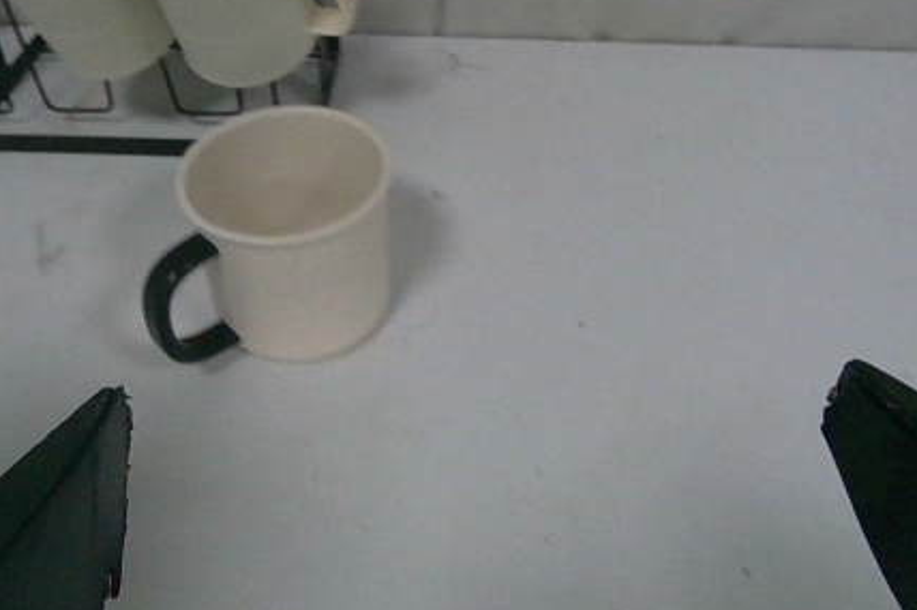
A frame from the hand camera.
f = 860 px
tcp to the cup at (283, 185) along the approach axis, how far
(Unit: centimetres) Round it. 30 centimetres along the approach axis.
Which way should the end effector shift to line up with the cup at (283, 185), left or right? It's left for the cup at (283, 185).
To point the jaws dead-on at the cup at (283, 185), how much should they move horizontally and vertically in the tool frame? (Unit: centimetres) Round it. Go 5 centimetres left and 14 centimetres down.
